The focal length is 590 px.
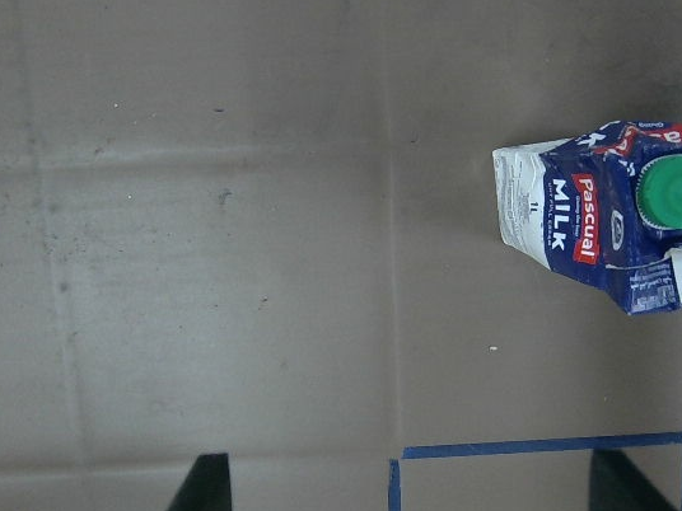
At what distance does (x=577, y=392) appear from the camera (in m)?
0.457

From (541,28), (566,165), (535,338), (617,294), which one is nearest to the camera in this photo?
(617,294)

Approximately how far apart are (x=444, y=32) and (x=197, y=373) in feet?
1.024

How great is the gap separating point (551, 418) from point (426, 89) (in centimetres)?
27.2

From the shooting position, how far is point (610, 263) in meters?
0.264

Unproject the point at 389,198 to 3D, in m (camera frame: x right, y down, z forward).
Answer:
(0.036, -0.042, 0.436)

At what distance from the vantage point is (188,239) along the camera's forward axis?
44.3cm

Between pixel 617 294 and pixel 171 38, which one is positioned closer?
pixel 617 294

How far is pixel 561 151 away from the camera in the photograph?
302mm

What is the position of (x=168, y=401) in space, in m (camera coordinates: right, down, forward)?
(-0.133, 0.113, 0.464)

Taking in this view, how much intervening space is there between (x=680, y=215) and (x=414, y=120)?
219mm

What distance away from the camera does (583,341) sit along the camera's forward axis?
45.1cm

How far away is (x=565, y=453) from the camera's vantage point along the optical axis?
1.527 ft

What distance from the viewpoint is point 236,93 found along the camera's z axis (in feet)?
1.399

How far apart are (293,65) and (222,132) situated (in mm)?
70

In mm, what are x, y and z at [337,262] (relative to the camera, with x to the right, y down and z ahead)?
(-2, 5, 444)

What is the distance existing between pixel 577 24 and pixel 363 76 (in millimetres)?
157

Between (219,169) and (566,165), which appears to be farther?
(219,169)

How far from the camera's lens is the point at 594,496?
141 millimetres

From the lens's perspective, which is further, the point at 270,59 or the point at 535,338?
the point at 535,338

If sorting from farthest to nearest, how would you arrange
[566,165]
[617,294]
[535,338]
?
[535,338] > [566,165] > [617,294]

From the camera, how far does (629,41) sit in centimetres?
41.6

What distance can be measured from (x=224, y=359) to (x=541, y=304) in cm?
24.6
